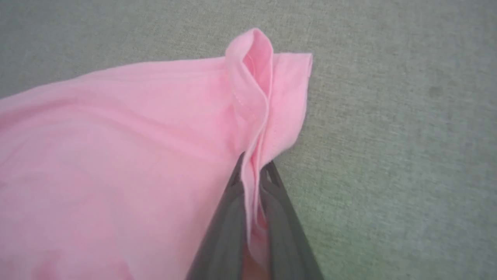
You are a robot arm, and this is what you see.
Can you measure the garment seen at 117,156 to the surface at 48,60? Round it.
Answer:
Looks like 14 cm.
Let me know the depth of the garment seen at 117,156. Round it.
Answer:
The depth is 13 cm.
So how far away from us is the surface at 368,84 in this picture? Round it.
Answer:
Somewhere near 13 cm.
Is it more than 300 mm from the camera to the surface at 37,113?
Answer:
Nope.
